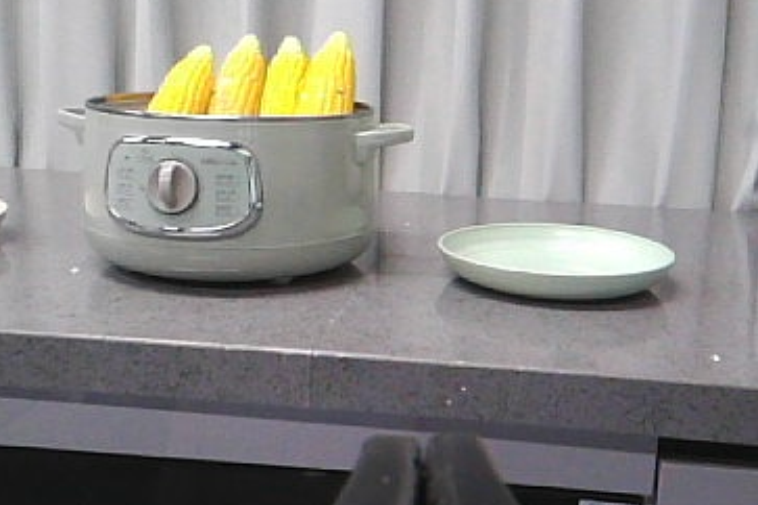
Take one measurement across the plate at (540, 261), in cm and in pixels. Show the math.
Real size ≈ 18.2 cm
Opposite edges: (447, 261), (673, 261)
Size in pixels = 673 - 447 = 226 px
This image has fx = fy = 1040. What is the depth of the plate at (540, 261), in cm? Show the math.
Distance from the camera = focal length · real size / size in pixels = 1040 · 18.2 / 226 = 83.8 cm
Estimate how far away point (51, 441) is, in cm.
71.4
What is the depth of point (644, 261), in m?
0.872
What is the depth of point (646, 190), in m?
1.255
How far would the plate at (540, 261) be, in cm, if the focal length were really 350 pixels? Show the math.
Distance from the camera = focal length · real size / size in pixels = 350 · 18.2 / 226 = 28.2 cm
